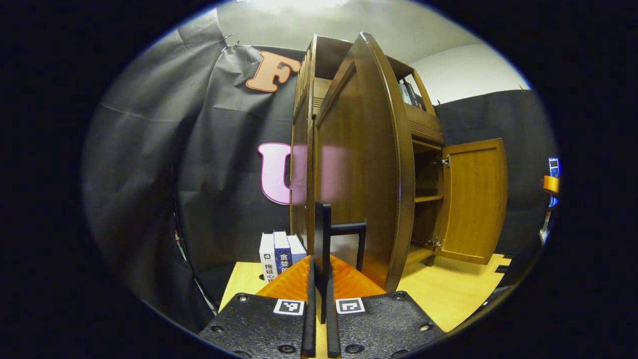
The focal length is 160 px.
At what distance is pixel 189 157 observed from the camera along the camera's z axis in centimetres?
39.1

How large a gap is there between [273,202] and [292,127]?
1.176 ft

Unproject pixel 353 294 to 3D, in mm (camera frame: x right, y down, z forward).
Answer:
(20, 75, 70)

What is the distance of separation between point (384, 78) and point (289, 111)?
2.139 ft

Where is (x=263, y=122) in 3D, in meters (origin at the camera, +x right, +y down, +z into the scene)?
(-0.241, -0.279, 0.631)

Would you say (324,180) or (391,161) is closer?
(391,161)

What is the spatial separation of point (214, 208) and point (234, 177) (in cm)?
15.6

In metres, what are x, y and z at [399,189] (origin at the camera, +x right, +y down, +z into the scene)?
(0.052, 0.007, 0.095)

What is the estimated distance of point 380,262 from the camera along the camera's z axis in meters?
0.10

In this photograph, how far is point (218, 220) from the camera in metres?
0.50

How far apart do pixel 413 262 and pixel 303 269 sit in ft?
2.03

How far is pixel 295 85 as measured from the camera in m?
0.69

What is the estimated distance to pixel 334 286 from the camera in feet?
0.26

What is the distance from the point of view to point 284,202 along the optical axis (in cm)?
65.4

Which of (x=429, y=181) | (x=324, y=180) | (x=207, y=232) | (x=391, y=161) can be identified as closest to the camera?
(x=391, y=161)

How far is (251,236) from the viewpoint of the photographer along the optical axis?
59.8cm

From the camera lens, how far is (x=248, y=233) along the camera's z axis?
59.4 cm

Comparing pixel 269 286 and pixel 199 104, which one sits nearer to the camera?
pixel 269 286

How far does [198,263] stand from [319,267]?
22.96 inches

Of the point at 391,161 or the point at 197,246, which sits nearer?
the point at 391,161

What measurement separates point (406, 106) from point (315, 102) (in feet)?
1.08

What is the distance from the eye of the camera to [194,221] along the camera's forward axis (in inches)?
15.63

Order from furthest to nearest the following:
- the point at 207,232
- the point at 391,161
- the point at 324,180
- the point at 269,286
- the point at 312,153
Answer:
1. the point at 207,232
2. the point at 312,153
3. the point at 324,180
4. the point at 391,161
5. the point at 269,286
